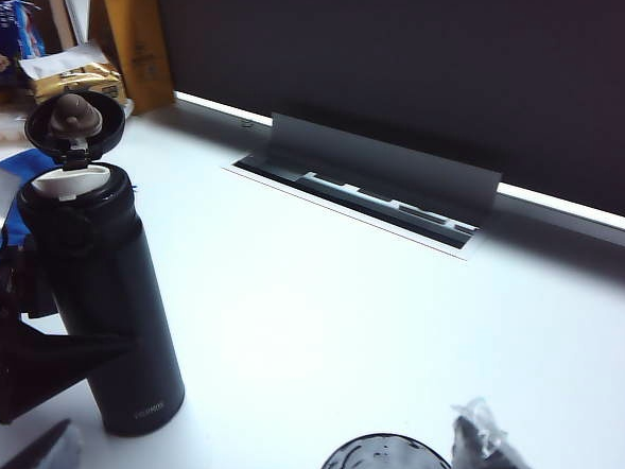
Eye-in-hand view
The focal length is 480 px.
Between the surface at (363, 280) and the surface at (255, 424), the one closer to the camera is the surface at (255, 424).
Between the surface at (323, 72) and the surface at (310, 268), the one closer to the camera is the surface at (310, 268).
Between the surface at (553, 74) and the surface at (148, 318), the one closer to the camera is the surface at (148, 318).
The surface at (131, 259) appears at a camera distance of 12 inches.
